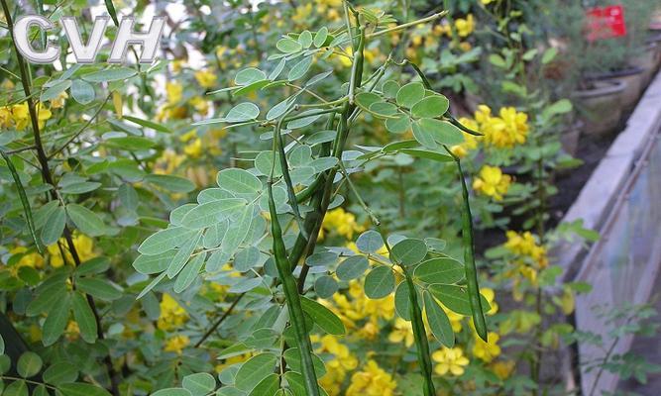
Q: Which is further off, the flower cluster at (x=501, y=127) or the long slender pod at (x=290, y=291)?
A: the flower cluster
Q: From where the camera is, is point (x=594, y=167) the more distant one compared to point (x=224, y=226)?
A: yes
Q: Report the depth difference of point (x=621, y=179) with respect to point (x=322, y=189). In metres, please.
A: 0.922 m
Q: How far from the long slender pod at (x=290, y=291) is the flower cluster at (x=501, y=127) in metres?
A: 0.561 m
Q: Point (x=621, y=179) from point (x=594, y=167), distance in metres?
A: 0.102 m
